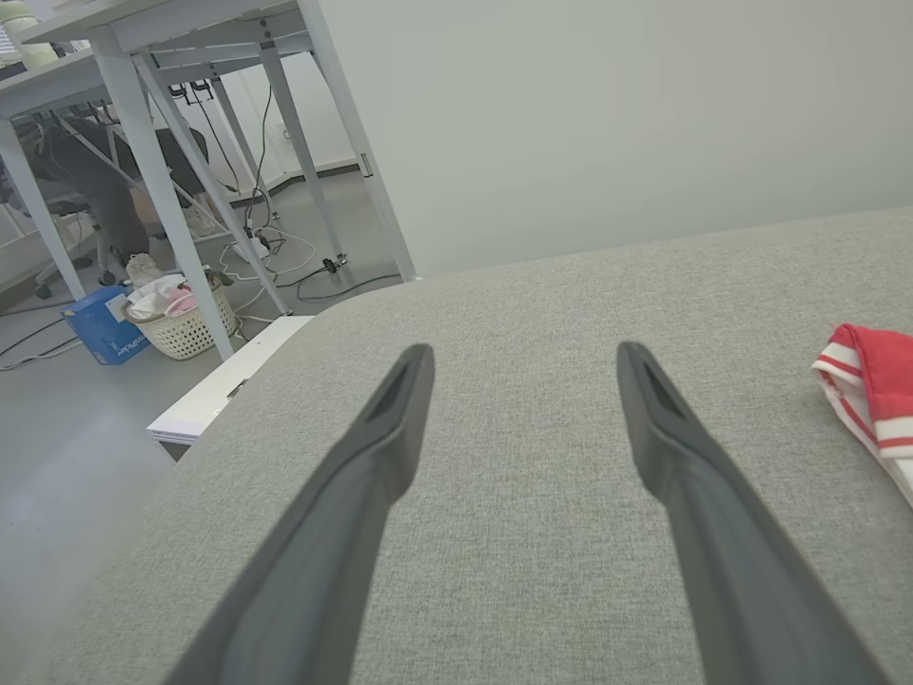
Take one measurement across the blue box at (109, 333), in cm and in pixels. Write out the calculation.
Physical span ≈ 22.5 cm
Endpoints: (89, 295), (125, 361)
Span in pixels = √((125 − 89)² + (361 − 295)²) = 75 px
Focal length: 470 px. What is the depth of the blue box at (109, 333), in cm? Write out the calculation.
Distance = focal length × physical span / span in pixels = 470 × 22.5 / 75 = 141.0 cm
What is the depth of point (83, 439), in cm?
118.4
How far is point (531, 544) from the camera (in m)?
0.220
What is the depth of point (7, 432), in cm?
133.6
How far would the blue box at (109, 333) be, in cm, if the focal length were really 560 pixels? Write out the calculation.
Distance = focal length × physical span / span in pixels = 560 × 22.5 / 75 = 168.0 cm
